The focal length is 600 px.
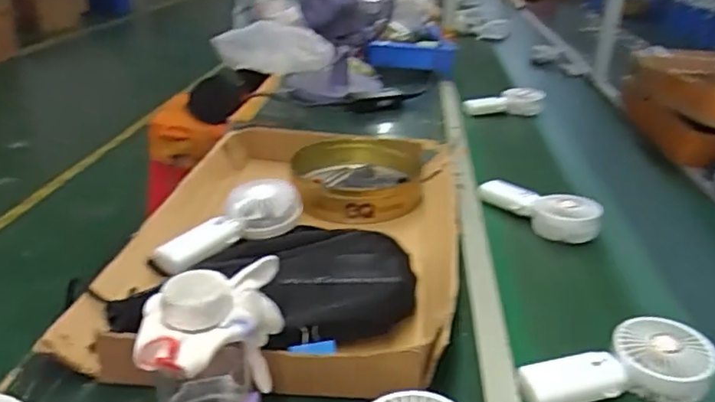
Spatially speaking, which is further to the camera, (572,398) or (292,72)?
(292,72)

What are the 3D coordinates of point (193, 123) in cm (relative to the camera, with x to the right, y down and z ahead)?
(-39.9, -19.1, 150.4)

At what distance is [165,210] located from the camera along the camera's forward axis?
0.757 m

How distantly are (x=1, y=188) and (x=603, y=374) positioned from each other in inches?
89.49

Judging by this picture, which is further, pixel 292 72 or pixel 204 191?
pixel 292 72

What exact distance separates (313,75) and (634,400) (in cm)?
95.7

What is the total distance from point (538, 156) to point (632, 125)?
254 mm

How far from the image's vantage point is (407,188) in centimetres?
77.5

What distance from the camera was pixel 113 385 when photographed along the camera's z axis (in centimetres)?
51.9

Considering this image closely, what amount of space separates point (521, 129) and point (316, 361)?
0.918 meters

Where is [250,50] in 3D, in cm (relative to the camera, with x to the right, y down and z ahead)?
(-24.3, -34.4, 138.9)

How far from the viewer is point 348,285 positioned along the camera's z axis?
0.574 m

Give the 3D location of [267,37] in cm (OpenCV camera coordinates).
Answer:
(-20.3, -37.2, 137.9)

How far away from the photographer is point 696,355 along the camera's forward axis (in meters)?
0.514

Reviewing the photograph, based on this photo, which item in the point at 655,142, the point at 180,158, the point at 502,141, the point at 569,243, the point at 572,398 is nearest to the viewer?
the point at 572,398

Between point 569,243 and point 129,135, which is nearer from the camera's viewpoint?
point 569,243

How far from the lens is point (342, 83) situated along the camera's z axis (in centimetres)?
127.0

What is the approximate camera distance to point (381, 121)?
1.196 metres

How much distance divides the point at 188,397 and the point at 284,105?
77.8 centimetres

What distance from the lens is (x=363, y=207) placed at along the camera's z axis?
0.770 m

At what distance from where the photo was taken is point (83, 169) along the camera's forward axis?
230.5 cm

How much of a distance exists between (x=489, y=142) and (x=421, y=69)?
0.990 ft

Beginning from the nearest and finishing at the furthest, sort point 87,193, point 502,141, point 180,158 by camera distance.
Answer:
point 502,141 → point 180,158 → point 87,193
